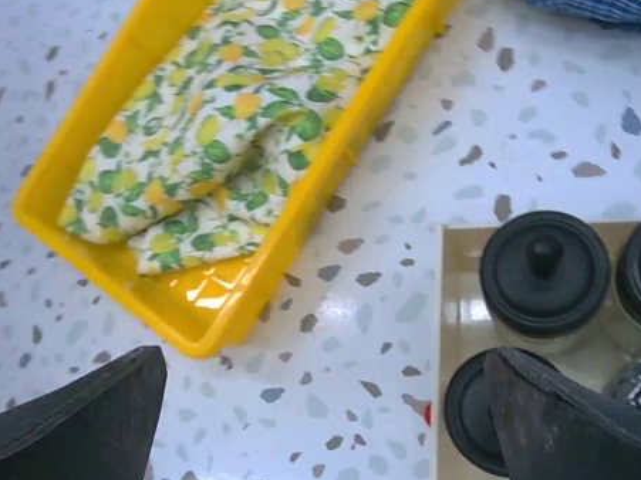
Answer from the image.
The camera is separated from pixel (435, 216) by four hundred sixteen millimetres.
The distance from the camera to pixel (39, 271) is five hundred thirty-six millimetres.
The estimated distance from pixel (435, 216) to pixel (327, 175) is eighty-seven millimetres.
